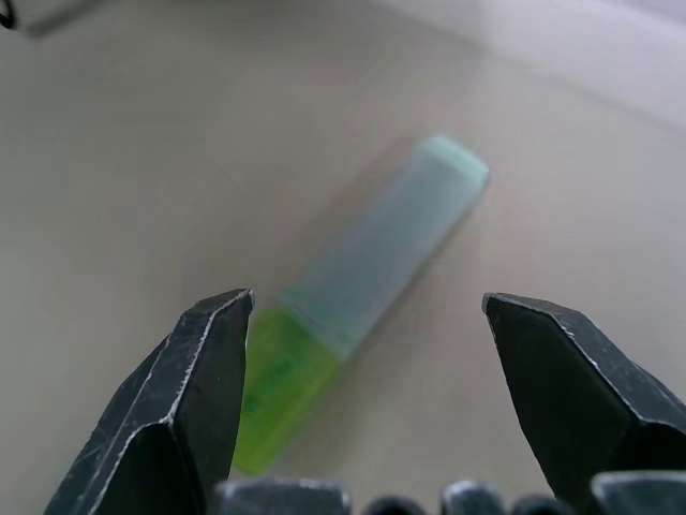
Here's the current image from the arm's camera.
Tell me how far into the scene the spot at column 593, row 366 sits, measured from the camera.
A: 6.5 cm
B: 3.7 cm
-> A
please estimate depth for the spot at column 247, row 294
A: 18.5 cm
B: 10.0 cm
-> B
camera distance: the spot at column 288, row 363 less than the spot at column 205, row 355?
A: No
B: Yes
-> A
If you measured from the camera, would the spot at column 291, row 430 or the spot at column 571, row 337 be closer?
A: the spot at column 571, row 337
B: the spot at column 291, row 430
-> A
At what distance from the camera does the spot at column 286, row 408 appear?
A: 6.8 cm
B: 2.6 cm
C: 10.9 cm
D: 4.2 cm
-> C
